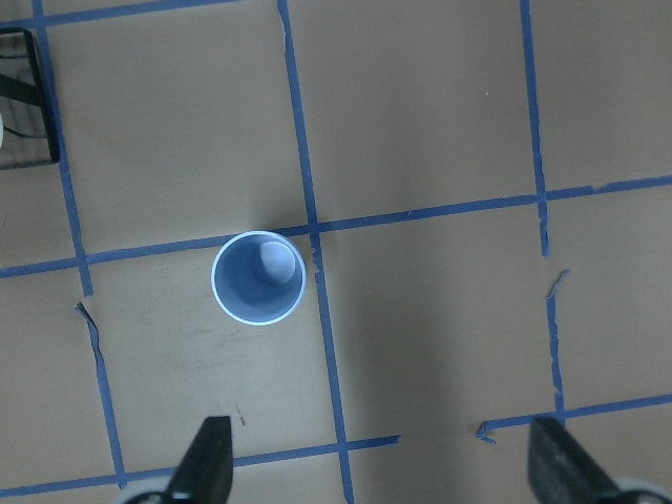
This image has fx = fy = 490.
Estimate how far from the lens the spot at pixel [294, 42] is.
48.5 centimetres, roughly.

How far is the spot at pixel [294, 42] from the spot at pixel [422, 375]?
I get 36.8 centimetres.

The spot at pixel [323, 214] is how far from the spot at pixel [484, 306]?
Around 19.5 centimetres, point to point.

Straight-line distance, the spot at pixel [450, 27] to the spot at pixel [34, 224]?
Just about 46.5 centimetres.

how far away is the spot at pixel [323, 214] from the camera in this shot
I'd estimate 50.2 centimetres.

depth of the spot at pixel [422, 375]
I'd estimate 52.1 centimetres.

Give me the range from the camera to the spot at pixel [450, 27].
The depth is 48.8 centimetres.

